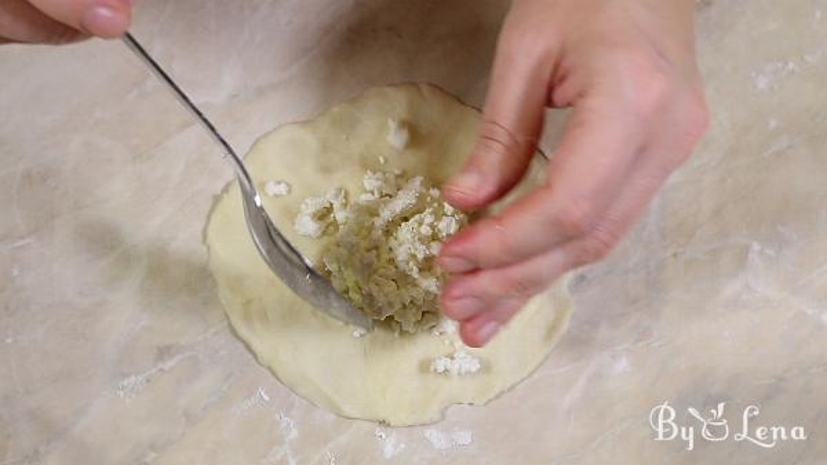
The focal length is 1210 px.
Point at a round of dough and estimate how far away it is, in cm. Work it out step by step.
Pixel: (330, 341)
Endpoints: (313, 120), (421, 421)
Size in the image = √((421 - 313)² + (421 - 120)²) = 320 px
True size ≈ 12.6 cm
Distance from the camera = focal length · true size / size in the image = 1210 · 12.6 / 320 = 47.6 cm
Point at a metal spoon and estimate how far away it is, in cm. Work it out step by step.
Pixel: (263, 225)
Endpoints: (128, 35), (363, 327)
Size in the image = √((363 - 128)² + (327 - 35)²) = 375 px
True size ≈ 13.9 cm
Distance from the camera = focal length · true size / size in the image = 1210 · 13.9 / 375 = 44.9 cm
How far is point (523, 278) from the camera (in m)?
0.392
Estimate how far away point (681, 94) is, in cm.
39.6
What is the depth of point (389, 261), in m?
0.460
